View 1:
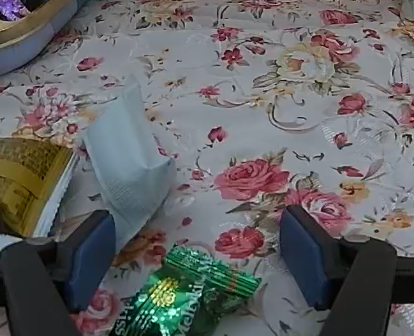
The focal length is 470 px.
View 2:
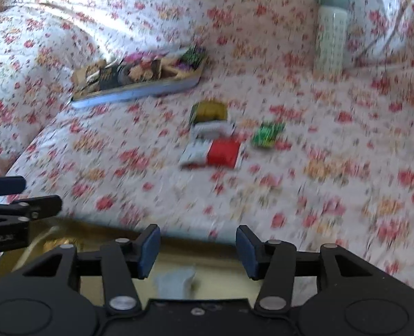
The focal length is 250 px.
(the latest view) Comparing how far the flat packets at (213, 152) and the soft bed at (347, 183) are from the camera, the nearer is the soft bed.
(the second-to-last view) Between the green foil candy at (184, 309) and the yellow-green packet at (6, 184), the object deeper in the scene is the yellow-green packet.
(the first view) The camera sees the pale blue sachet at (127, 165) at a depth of 15.2 centimetres.
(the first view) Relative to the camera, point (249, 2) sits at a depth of 32.7 centimetres.
